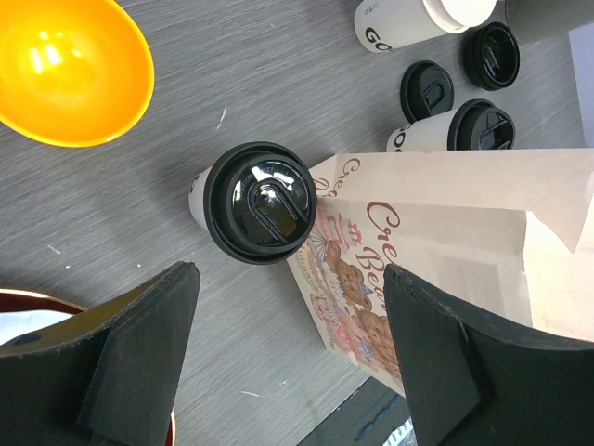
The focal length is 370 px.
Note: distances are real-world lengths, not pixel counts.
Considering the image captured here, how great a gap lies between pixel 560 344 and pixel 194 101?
0.34 m

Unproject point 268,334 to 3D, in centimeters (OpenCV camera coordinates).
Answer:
(-3.2, 12.1, 40.3)

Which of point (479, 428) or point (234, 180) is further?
point (234, 180)

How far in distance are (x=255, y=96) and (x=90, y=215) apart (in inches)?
7.56

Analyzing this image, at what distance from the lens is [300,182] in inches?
10.53

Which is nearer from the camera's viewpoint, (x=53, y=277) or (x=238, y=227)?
(x=238, y=227)

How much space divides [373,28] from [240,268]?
0.30 meters

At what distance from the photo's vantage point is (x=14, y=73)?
0.835ft

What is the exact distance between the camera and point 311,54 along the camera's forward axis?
39.8 centimetres

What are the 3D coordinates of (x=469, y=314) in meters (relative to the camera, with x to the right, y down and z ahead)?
(0.043, 0.022, 0.091)

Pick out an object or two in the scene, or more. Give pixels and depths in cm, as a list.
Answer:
- orange bowl (70, 70): 27.5 cm
- brown paper bag (445, 242): 19.4 cm

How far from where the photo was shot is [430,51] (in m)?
0.48

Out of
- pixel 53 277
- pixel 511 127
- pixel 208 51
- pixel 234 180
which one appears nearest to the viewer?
pixel 234 180

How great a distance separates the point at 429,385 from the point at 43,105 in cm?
30.8

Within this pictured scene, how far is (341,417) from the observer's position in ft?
1.52

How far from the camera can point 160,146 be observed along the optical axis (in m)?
0.33

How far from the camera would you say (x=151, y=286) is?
11.2 centimetres

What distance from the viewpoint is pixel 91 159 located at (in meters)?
0.30
